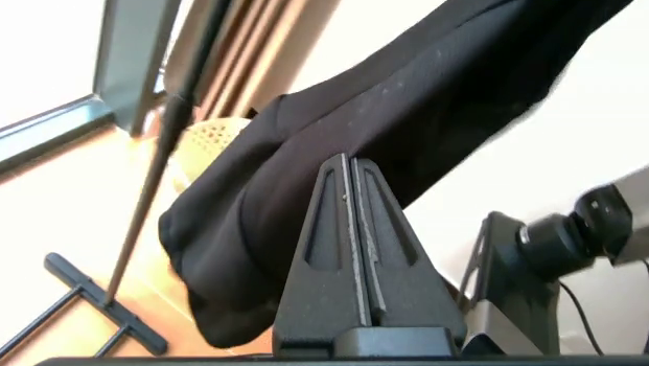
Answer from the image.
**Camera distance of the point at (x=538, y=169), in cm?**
~118.3 centimetres

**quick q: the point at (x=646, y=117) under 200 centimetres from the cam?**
yes

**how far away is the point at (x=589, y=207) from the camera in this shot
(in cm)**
~45.5 centimetres

